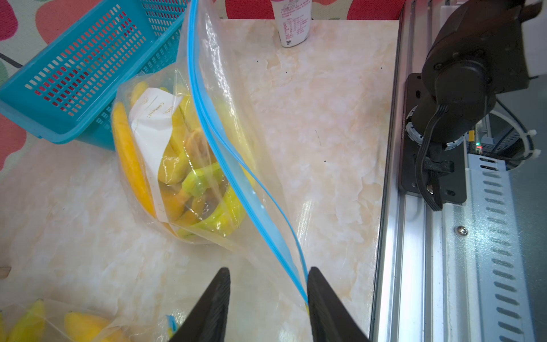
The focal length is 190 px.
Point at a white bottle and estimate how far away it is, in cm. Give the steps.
Pixel: (291, 24)
Endpoints: (276, 23), (310, 23)
Size in pixels = 310 − 276 = 34 px
True size ≈ 6.8 cm
Depth = focal length × true size ÷ size in pixels = 190 × 6.8 ÷ 34 = 38.0 cm
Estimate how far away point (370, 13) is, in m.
0.447
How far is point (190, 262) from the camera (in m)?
0.262
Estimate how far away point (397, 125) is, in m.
0.293
